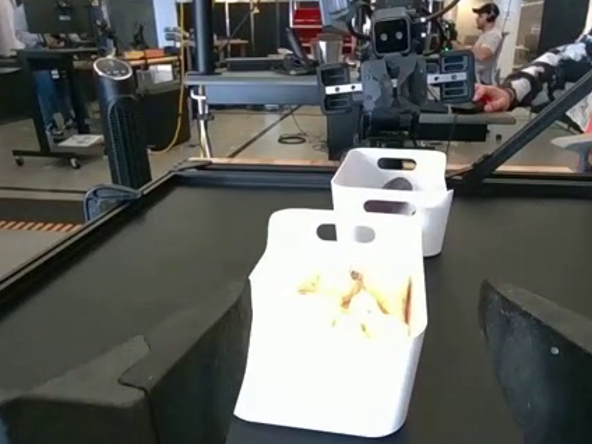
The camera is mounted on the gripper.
Question: Give me the depth of the point at (112, 138). I need it in inches.
Answer: 61.3 inches

Question: Give me the depth of the point at (224, 282). I need it in inches.
Answer: 18.9 inches

Question: Give me the depth of the point at (185, 369). I need it in inches.
Answer: 2.8 inches

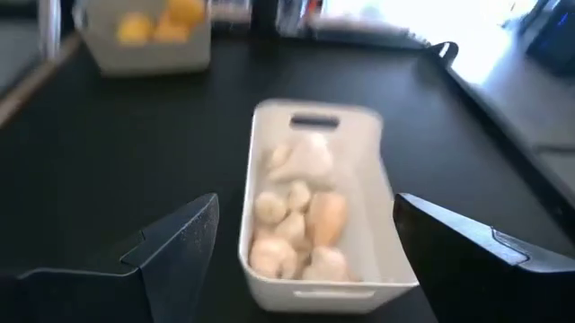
Question: Give me the depth of the point at (542, 69). I need it in inches.
Answer: 97.1 inches

Question: Give me the depth of the point at (126, 107). I need it in inches.
Answer: 16.4 inches

Question: Give me the depth of the point at (359, 81). I need it in inches.
Answer: 20.5 inches

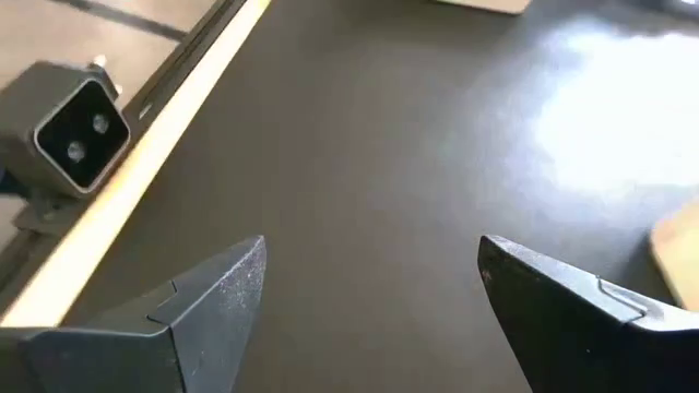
Question: Give me the depth of the point at (190, 122). I need it in inches.
Answer: 9.0 inches

Question: Give me the depth of the point at (603, 377). I need it in inches.
Answer: 2.5 inches

Question: Give me the depth of the point at (260, 99). I need it in inches.
Answer: 9.8 inches

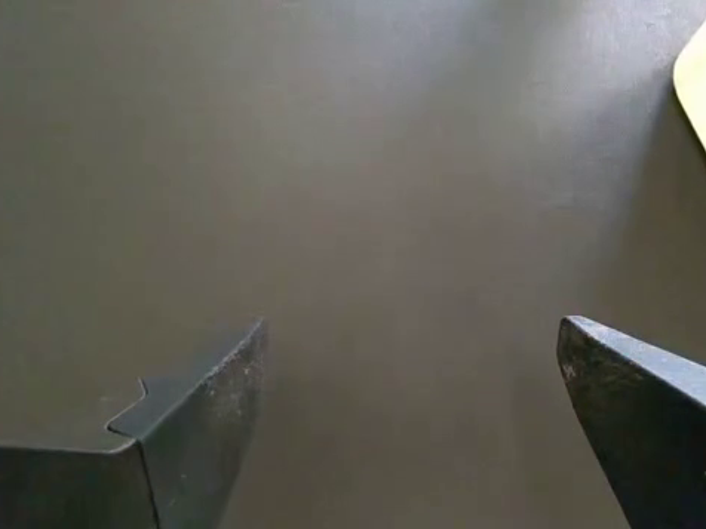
Question: Give me the depth of the point at (651, 150). I need it in inches.
Answer: 7.1 inches

Question: Give me the depth of the point at (68, 276). I need it in inches.
Answer: 6.4 inches

Question: Give me the depth of the point at (556, 371). I need it in inches.
Answer: 6.3 inches

